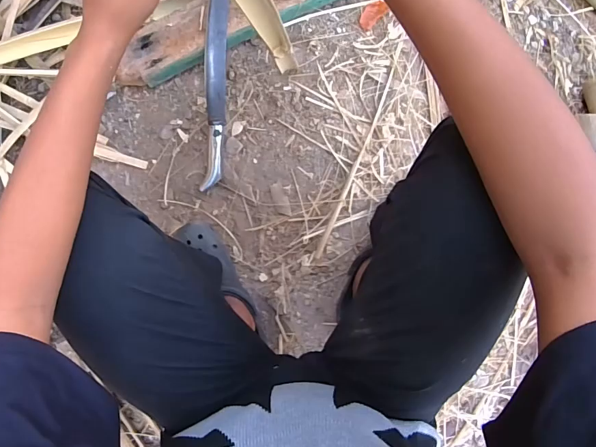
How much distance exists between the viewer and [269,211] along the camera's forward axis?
2.509 feet

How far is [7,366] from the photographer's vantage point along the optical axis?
0.216 metres

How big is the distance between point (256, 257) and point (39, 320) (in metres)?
0.514

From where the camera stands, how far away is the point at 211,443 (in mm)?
362

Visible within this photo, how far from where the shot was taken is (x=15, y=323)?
0.793 ft

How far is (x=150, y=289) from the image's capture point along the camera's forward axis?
370 millimetres

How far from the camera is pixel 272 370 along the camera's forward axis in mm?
501

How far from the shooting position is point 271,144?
76.4 cm

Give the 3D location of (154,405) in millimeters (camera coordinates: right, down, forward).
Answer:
(-150, 206, 419)

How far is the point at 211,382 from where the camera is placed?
1.425 feet

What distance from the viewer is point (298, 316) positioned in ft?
2.457

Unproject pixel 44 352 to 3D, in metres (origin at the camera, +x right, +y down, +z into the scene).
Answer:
(-0.178, 0.097, 0.254)

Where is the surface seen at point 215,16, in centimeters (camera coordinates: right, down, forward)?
(-13.3, -38.2, 69.9)
